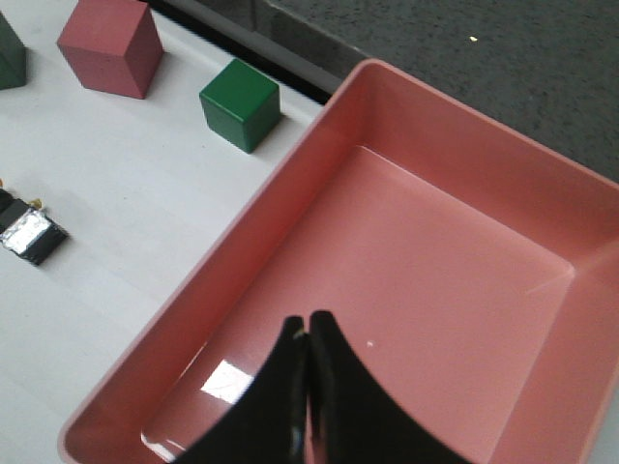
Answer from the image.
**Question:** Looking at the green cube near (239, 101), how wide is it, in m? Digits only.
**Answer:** 0.065

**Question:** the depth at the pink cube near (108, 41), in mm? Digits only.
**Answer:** 398

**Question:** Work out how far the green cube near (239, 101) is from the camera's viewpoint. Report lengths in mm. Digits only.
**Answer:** 393

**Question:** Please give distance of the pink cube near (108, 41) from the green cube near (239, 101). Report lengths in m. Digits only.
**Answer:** 0.120

